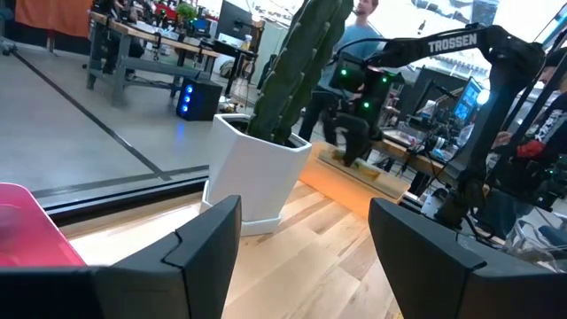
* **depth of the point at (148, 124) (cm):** 292
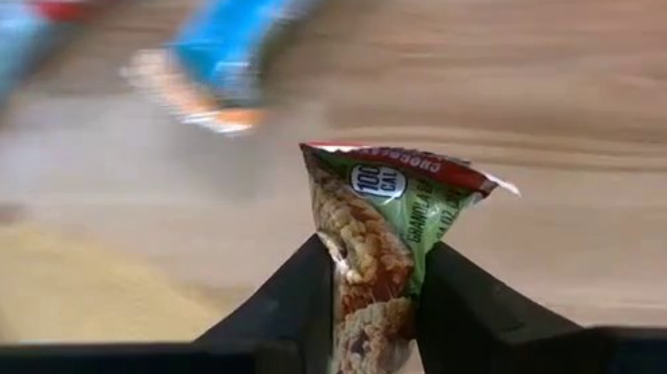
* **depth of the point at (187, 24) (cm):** 16
